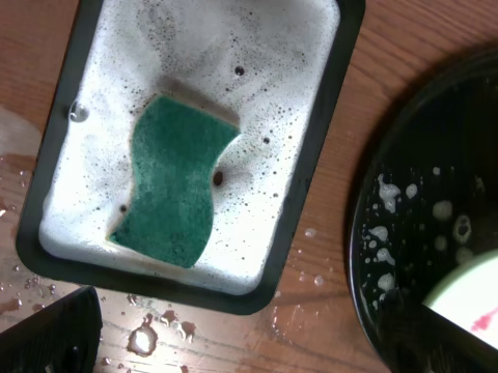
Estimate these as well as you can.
<question>Fingertips to the green sponge at pixel [181, 138], what's the distance? Reply in plain English.</question>
<answer>It's 17.0 centimeters.</answer>
<question>What's the forward offset of the black tray at pixel [63, 269] from the fingertips along the tool axis? Reply in plain English.</question>
<answer>Roughly 11.8 centimeters ahead of the tips.</answer>
<question>Does reaching the black tray at pixel [63, 269] mean moving the hand left or right? Reply in plain English.</question>
<answer>Looks like left.</answer>
